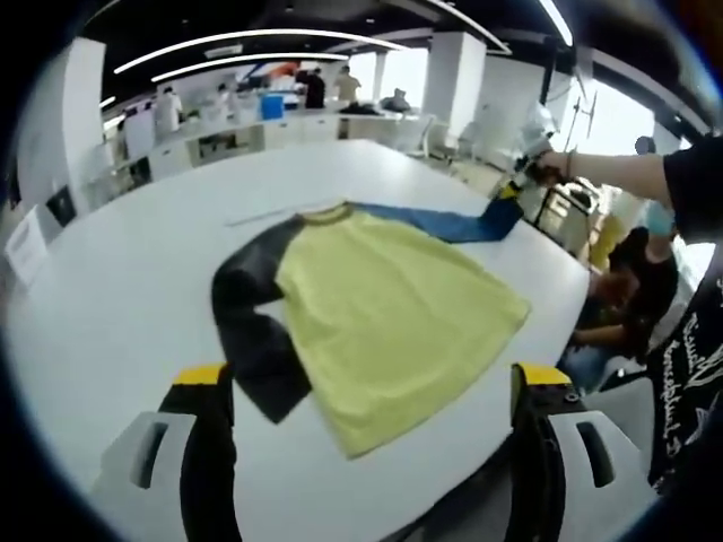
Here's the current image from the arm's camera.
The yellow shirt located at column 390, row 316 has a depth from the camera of 12 inches.
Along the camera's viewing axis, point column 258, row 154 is 33 inches out.
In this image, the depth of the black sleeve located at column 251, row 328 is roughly 11 inches.
